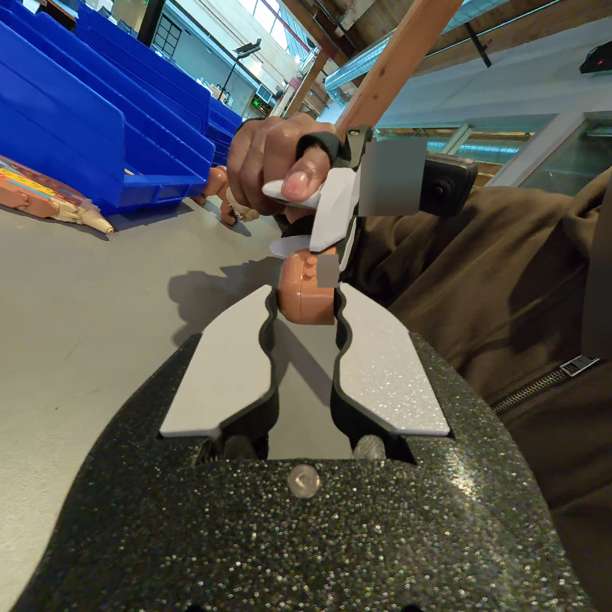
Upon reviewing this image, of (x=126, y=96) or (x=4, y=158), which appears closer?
(x=4, y=158)

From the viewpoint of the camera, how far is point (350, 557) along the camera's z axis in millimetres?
41

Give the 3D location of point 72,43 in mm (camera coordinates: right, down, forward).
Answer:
(-306, -344, 337)

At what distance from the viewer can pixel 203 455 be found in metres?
0.06

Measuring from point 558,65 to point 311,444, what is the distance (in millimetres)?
3458

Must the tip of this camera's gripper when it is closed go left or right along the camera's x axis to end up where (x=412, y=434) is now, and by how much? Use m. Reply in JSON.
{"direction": "right", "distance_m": 0.027}

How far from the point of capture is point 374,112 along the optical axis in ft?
4.98

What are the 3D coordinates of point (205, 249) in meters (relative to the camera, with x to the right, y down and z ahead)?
(-0.135, -0.076, 0.345)

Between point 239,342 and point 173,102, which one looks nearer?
point 239,342

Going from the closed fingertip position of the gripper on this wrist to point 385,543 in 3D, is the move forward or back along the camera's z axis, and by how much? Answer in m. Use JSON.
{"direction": "back", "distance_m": 0.102}

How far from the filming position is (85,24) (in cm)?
49.1

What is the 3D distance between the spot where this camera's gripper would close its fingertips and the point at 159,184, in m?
0.24

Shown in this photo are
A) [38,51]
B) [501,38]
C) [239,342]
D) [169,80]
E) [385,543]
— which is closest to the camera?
[385,543]

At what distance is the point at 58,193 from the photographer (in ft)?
0.70

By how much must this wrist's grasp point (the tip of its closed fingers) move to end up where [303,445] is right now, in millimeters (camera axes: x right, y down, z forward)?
(-1, 119, 58)

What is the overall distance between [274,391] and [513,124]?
10.744ft

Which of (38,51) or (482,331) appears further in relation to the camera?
(482,331)

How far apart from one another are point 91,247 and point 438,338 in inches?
13.94

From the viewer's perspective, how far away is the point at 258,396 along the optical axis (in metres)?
0.07

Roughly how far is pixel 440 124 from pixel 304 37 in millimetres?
3943

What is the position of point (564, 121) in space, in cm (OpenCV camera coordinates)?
(185.0, -131.7, 183.4)

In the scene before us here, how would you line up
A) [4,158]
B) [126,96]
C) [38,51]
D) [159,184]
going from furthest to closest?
1. [126,96]
2. [159,184]
3. [4,158]
4. [38,51]

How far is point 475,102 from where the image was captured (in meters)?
2.65

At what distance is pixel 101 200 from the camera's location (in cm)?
23.8

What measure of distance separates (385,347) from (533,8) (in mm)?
4062

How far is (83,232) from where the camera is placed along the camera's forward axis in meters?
0.23
